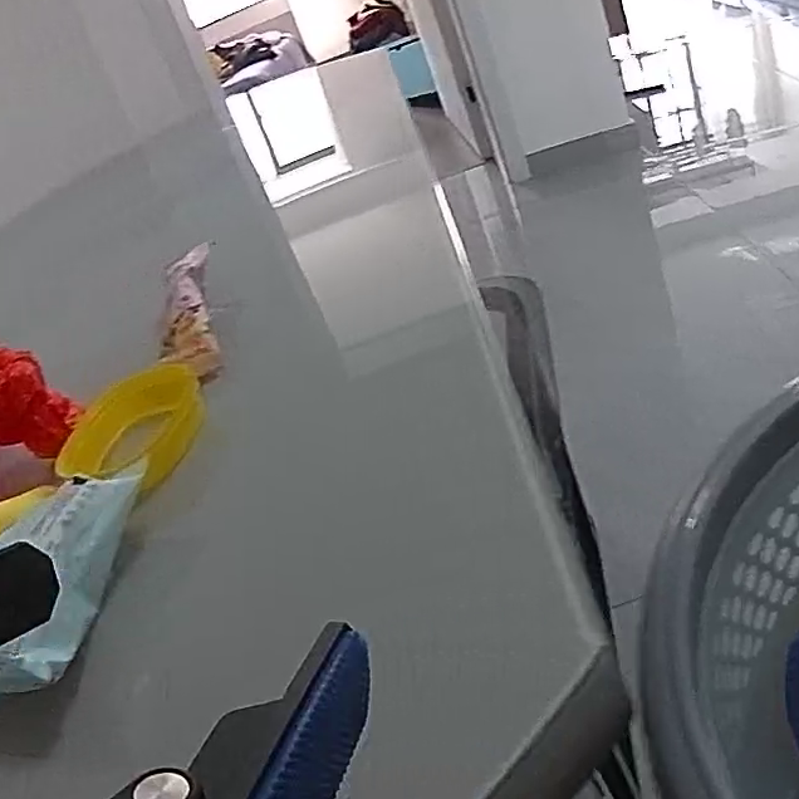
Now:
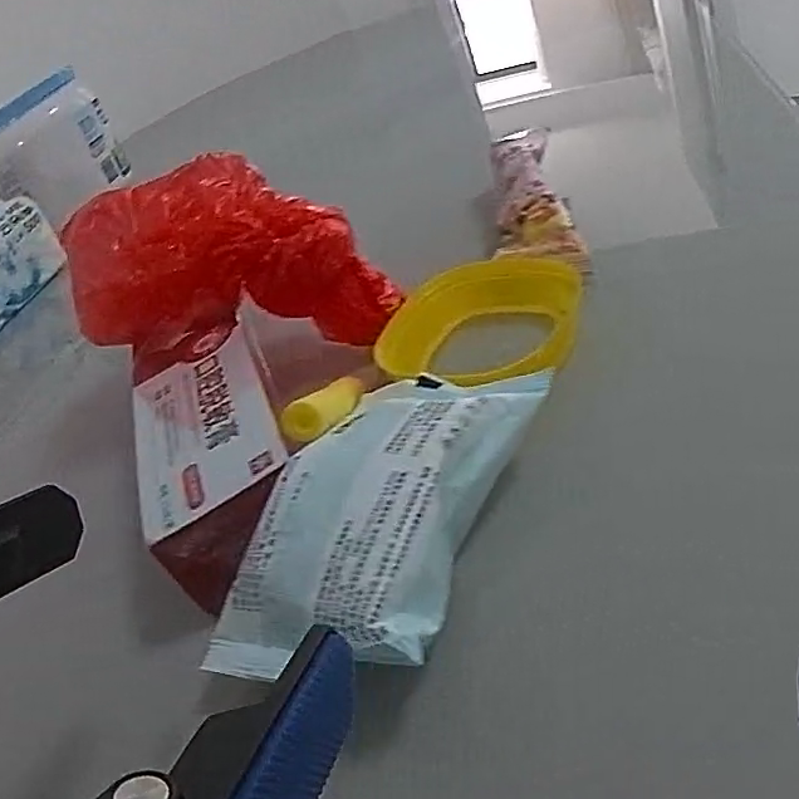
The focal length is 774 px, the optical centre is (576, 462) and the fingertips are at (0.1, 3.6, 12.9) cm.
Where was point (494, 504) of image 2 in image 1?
[125, 565]
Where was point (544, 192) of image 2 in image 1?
[190, 305]
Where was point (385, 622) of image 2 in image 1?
[24, 656]
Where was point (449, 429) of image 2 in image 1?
[68, 512]
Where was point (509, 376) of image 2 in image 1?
[128, 465]
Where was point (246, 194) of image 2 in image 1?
out of view
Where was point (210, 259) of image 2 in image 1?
out of view
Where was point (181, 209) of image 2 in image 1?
out of view
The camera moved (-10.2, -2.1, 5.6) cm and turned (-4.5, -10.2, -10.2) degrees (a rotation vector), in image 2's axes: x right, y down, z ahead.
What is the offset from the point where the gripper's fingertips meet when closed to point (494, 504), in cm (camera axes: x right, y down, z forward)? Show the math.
Same point in image 1: (125, 565)
Lens distortion: too large to triangulate
Depth by eye ≈ 23.3 cm
Right of the camera = (x - centre x) × depth / focal length = (494 - 576) × 23.3 / 774 = -2.5 cm
Down from the camera = (y - centre y) × depth / focal length = (504 - 462) × 23.3 / 774 = 1.3 cm
From the fingertips = (right, down, depth) - fingertips = (-2.5, 1.3, 23.3) - (0.1, 3.6, 12.9) = (-2.6, -2.3, 10.4) cm
Between the fingers? no
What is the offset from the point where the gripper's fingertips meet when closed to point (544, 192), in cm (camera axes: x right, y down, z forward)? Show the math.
Same point in image 1: (190, 305)
Lens distortion: too large to triangulate
Depth by eye ≈ 33.0 cm
Right of the camera ≈ -1.4 cm
Down from the camera ≈ -12.0 cm
From the fingertips = (right, down, depth) - fingertips = (-1.4, -12.0, 33.0) - (0.1, 3.6, 12.9) = (-1.5, -15.6, 20.1) cm
Between the fingers? no
